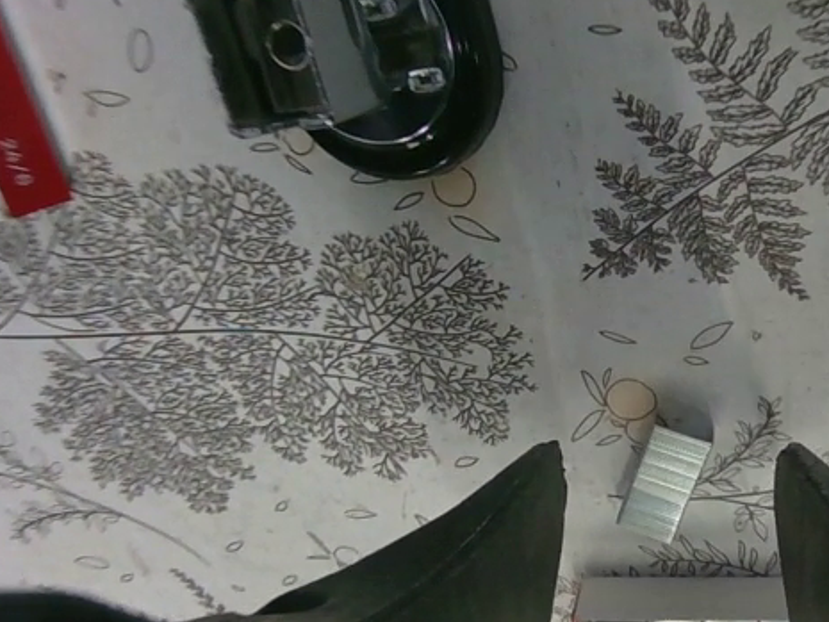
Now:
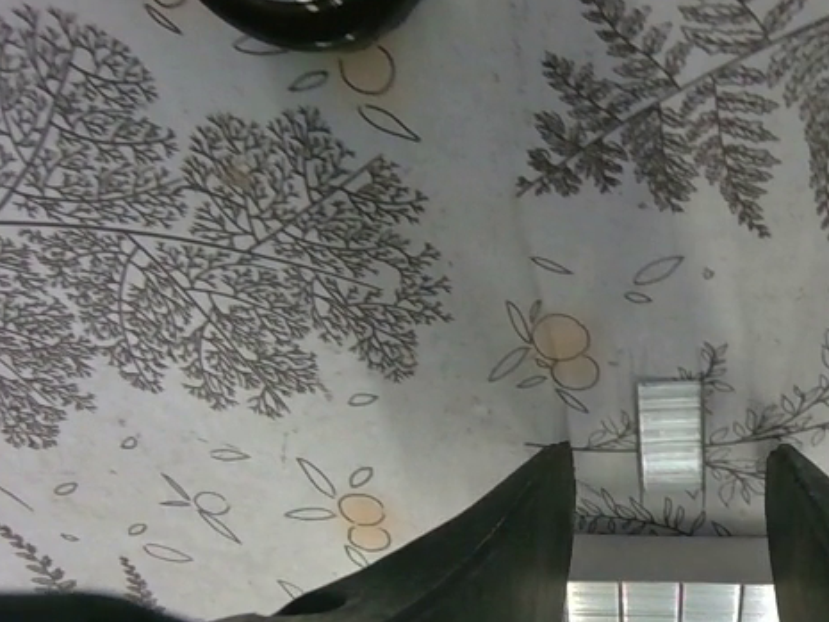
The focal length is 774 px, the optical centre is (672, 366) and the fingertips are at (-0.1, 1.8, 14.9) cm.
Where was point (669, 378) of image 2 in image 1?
[730, 431]
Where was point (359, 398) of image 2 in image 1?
[463, 460]
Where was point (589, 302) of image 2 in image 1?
[653, 367]
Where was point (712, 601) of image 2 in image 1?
out of view
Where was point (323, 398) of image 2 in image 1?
[433, 462]
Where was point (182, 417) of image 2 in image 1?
[322, 483]
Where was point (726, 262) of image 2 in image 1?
[772, 324]
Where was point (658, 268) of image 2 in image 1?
[711, 333]
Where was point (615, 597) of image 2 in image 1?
out of view
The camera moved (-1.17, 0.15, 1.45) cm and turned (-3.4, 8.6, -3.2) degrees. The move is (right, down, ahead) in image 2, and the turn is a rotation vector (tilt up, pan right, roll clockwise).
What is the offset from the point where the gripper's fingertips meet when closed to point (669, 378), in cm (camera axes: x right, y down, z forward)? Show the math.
Match in image 1: (730, 431)
Lens distortion: small
Without the rotation = (730, 431) rotated by (3.4, -8.6, 3.2) degrees = (611, 385)
Parallax in x = 611 - 669 = -58 px
Pixels from centre = 611 - 672 = -61 px
Depth = (focal length * move right - pixels from centre * move ahead) / parallax = (774 * (-1.17) - (-61) * 1.45) / (-58) = (-905.58 - (-88.45)) / (-58) = -817.13 / (-58) = 14.1 cm
Right of the camera = (x - centre x) * depth / focal length = (669 - 672) * 14.1 / 774 = -0.1 cm
Down from the camera = (y - centre y) * depth / focal length = (378 - 366) * 14.1 / 774 = 0.2 cm
From the fingertips = (right, down, depth) - fingertips = (-0.1, 0.2, 14.1) - (-0.1, 1.8, 14.9) = (0.0, -1.6, -0.8) cm
Between the fingers? maybe
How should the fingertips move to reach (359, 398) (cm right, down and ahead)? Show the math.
Match in image 1: (463, 460)
Lens distortion: small
Without the rotation = (463, 460) rotated by (3.4, -8.6, 3.2) degrees = (330, 402)
Parallax in x = 330 - 359 = -29 px
Pixels from centre = 330 - 672 = -342 px
Depth = (focal length * move right - pixels from centre * move ahead) / parallax = (774 * (-1.17) - (-342) * 1.45) / (-29) = (-905.58 - (-495.9)) / (-29) = -409.68 / (-29) = 14.1 cm
Right of the camera = (x - centre x) * depth / focal length = (359 - 672) * 14.1 / 774 = -5.7 cm
Down from the camera = (y - centre y) * depth / focal length = (398 - 366) * 14.1 / 774 = 0.6 cm
From the fingertips = (right, down, depth) - fingertips = (-5.7, 0.6, 14.1) - (-0.1, 1.8, 14.9) = (-5.6, -1.2, -0.8) cm
Between the fingers? no
